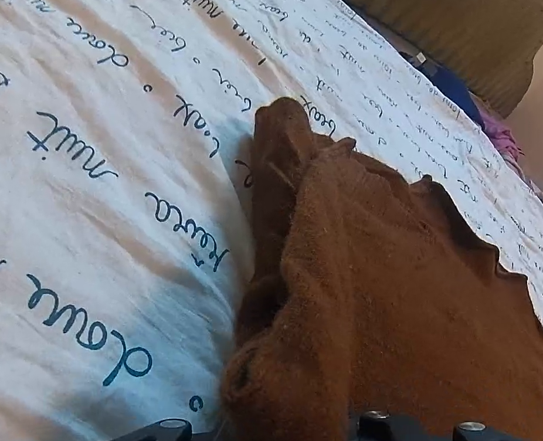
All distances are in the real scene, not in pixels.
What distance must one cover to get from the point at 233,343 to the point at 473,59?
6.060 feet

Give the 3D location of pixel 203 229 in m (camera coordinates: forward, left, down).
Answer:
(0.185, 0.029, 0.003)

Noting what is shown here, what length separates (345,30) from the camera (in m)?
0.551

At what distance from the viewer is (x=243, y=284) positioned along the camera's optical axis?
0.179 meters

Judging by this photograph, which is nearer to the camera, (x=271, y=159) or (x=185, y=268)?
(x=185, y=268)

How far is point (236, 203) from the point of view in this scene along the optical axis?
0.680ft

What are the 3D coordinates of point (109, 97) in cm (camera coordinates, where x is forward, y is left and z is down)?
(19.7, 7.9, -6.2)

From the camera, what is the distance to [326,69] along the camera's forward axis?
42.2 centimetres

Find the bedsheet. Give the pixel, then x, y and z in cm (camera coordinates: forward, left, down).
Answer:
(41, 164), at (15.3, 8.9, -2.5)

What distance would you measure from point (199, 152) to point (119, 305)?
0.318 feet

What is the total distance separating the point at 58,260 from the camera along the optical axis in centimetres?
13.5

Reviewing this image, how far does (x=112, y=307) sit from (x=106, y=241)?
27 mm

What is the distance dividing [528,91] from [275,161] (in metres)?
2.495

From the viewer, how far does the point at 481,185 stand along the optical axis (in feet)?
1.796

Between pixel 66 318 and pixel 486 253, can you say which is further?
pixel 486 253

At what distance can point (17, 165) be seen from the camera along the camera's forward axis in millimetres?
145

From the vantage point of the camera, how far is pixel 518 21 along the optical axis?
4.840 feet
